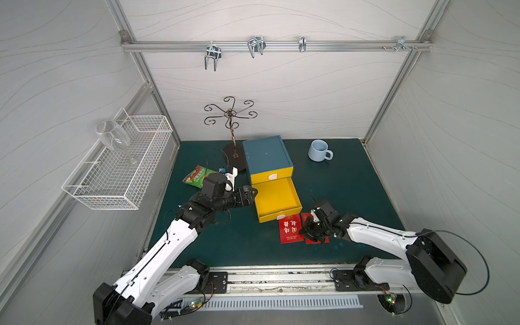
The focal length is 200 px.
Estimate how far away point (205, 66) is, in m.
0.739
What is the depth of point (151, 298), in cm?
47.6
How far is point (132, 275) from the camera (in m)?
0.411
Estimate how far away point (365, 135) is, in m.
1.245
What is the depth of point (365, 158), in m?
1.173
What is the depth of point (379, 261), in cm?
63.4
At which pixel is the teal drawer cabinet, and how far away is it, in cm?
(268, 154), 87.9 cm
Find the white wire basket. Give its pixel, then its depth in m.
(109, 178), 0.672 m
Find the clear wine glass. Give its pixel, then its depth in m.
(118, 139), 0.631 m
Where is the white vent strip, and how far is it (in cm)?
(203, 302), 68.8 cm
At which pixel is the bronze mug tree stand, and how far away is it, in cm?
(231, 152), 108.1 cm
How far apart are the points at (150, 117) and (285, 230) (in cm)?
72.5
